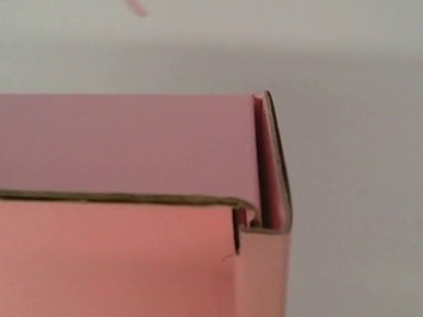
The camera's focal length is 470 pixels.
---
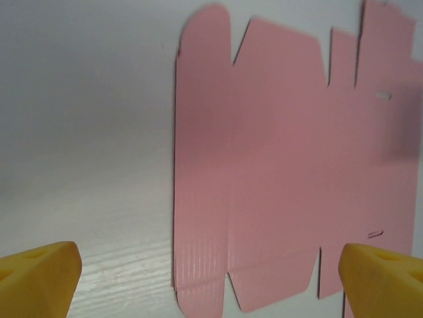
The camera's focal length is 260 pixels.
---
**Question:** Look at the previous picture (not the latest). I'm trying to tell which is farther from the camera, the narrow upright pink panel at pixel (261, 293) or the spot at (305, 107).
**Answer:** The spot at (305, 107) is the farther one.

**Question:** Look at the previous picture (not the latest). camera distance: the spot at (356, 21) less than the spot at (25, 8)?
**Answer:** Yes.

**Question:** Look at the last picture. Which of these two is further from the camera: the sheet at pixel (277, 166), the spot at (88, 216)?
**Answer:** That would be the sheet at pixel (277, 166).

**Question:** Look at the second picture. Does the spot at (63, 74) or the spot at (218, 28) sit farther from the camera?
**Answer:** The spot at (218, 28) is deeper.

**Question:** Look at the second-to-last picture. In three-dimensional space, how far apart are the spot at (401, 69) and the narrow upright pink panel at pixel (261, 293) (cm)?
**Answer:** About 31.5 cm, straight-line.

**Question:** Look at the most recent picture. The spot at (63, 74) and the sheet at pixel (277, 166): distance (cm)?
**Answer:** About 15.1 cm, straight-line.

